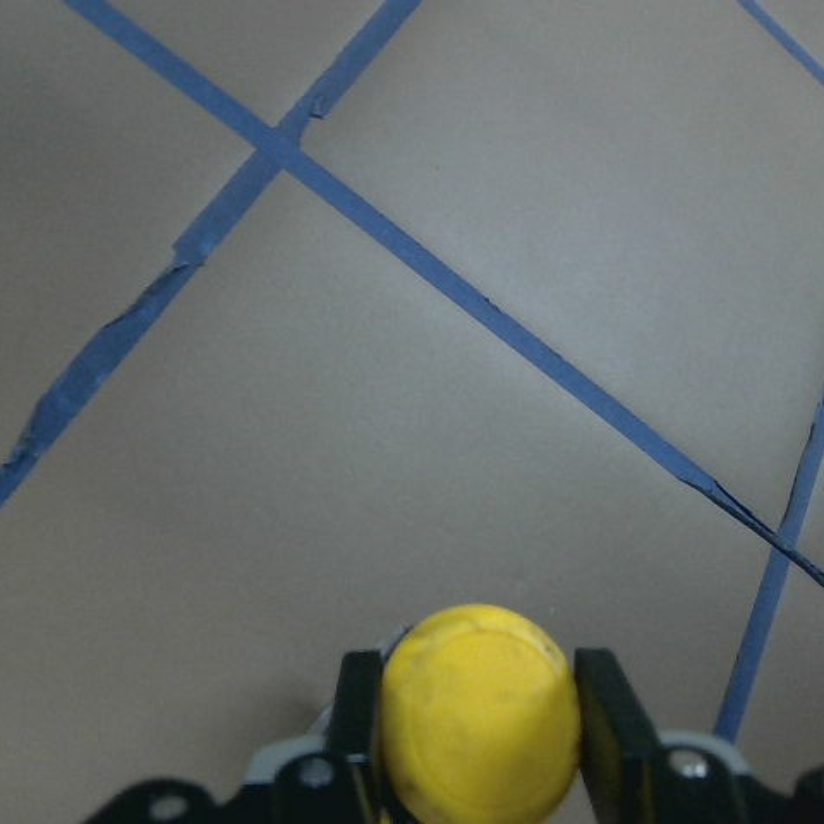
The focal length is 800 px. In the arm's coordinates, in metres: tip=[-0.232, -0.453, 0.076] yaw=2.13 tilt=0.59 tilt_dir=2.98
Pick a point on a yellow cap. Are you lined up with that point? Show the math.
Yellow cap: pixel (479, 721)
Spot straight below the gripper: (476, 699)
Gap right in the image ≈ -0.008 m
Gap up in the image ≈ -0.003 m
Image right, in the arm's axes = (cos(yaw), sin(yaw)) = (cos(2.13), sin(2.13)) = (-0.531, 0.848)
Image up, in the arm's axes = (-sin(yaw), cos(yaw)) = (-0.848, -0.531)
Move = gap right * image right + gap up * image up = -0.008 * (-0.531, 0.848) + (-0.003) * (-0.848, -0.531) = (0.007, -0.005) m
Goal = tip + move = (-0.232, -0.453) + (0.007, -0.005) = (-0.225, -0.458) m
Length of the move = sqrt(0.007^2 + (-0.005)^2) = 0.009 m
Lined up (within 0.02 m)? 0.009 < 0.02, so yes
